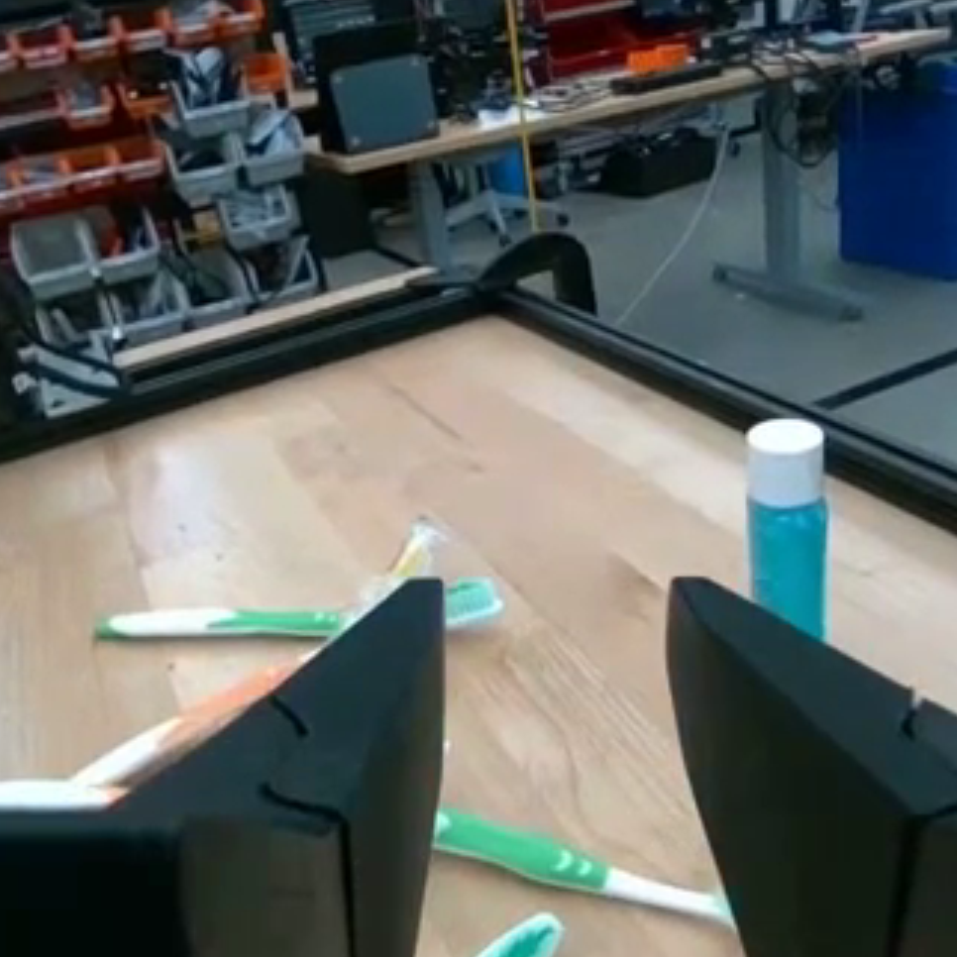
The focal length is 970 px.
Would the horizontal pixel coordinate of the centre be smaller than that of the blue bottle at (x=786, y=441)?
Yes
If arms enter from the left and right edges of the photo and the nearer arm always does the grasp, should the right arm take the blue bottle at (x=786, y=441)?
Yes
